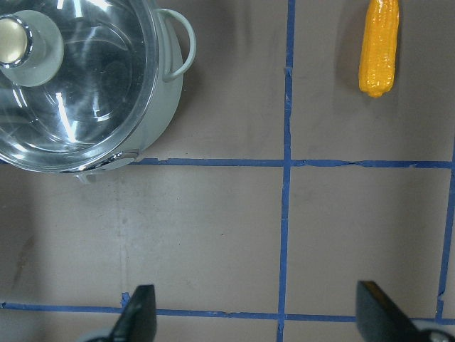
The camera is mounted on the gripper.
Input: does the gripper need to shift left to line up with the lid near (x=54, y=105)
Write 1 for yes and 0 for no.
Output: 1
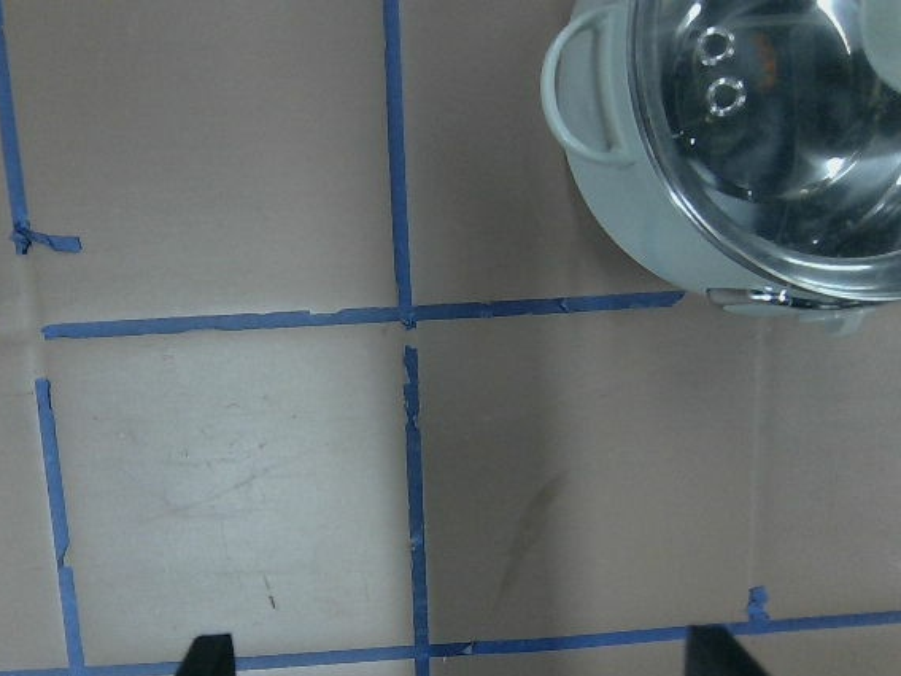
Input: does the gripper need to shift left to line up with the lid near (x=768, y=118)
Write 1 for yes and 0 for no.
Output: 0
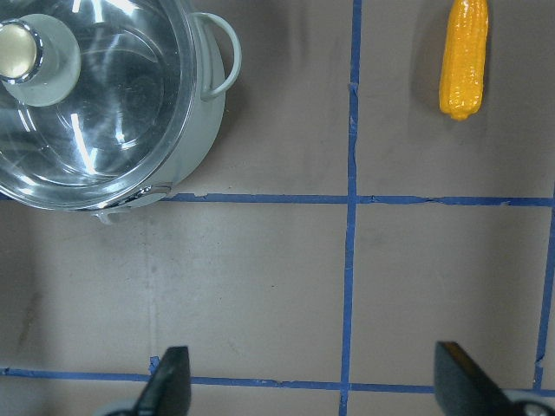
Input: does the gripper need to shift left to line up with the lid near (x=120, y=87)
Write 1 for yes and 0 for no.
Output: 1
